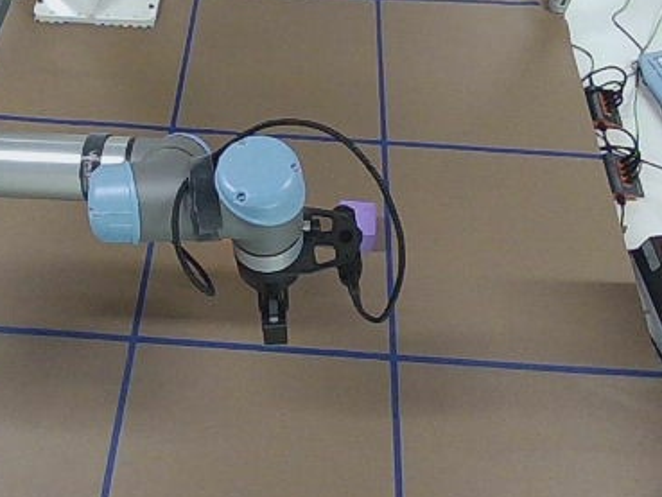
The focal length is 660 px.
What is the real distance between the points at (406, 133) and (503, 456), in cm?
56.8
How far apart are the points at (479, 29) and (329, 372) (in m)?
0.81
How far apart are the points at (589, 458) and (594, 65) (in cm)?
89.6
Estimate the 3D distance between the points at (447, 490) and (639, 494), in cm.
25.8
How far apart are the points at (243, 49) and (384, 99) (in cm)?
31.0
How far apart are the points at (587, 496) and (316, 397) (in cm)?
38.2
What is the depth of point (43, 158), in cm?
71.2
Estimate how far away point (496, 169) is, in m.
1.20
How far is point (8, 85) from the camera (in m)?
1.30
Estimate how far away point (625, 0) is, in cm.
161.3
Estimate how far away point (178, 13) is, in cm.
142.9
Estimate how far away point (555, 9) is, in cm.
141.9
